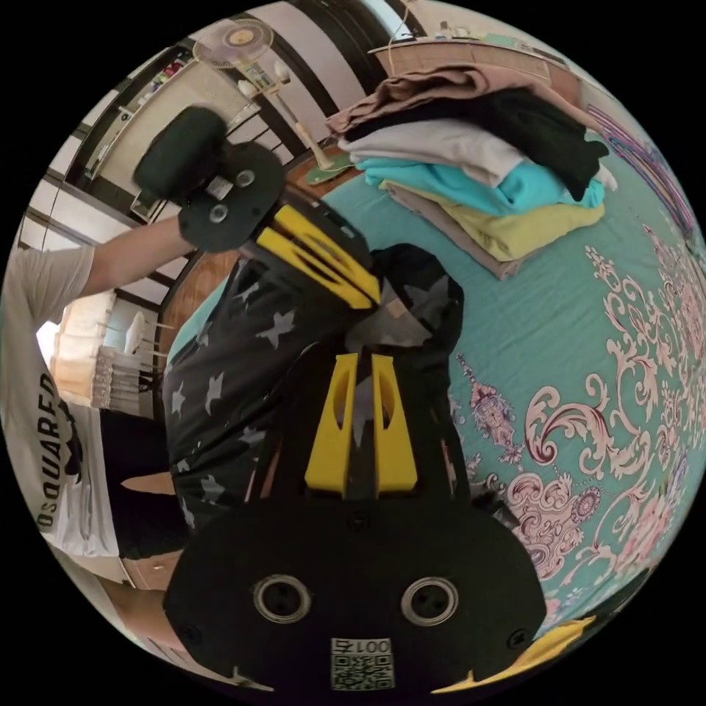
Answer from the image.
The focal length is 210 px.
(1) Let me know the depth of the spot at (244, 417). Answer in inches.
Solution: 12
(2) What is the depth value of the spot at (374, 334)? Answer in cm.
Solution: 28
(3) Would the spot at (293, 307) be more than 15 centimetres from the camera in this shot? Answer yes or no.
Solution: Yes.
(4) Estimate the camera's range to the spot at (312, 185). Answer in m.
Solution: 1.47
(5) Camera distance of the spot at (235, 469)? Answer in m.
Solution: 0.31
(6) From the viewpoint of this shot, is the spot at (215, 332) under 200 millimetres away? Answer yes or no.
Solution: No.
